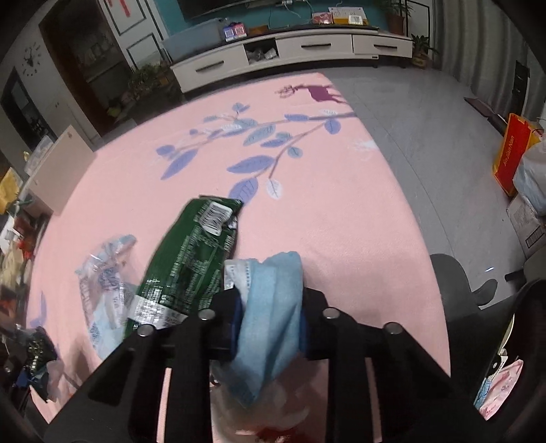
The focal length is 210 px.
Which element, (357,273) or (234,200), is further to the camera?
(234,200)

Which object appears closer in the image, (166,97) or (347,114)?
(347,114)

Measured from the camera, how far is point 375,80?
1108mm

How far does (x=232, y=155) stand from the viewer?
22.2 centimetres

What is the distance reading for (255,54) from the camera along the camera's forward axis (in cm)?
124.6

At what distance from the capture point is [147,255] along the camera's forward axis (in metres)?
0.173

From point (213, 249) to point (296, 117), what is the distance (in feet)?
0.633

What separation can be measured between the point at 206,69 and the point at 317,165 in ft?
5.499

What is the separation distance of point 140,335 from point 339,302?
0.112 metres

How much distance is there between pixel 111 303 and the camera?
117mm

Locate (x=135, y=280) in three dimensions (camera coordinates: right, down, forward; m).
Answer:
(-0.126, 0.055, 0.161)

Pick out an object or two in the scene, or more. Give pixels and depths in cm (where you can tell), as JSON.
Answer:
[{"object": "white TV cabinet", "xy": [290, 51], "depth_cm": 120.7}, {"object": "red bag", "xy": [512, 153]}, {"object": "light blue face mask", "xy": [270, 320], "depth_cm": 8.2}, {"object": "clear printed plastic wrapper", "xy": [102, 283]}, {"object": "flat green snack bag", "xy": [191, 262], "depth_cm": 12.5}]

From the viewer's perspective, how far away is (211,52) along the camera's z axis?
116.5 centimetres

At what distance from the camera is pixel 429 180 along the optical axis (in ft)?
2.038

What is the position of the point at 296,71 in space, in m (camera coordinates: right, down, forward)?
(0.205, -1.210, 1.363)

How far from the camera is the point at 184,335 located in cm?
6.4

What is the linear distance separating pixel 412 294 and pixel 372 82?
60.51 inches

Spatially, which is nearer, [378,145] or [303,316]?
[303,316]
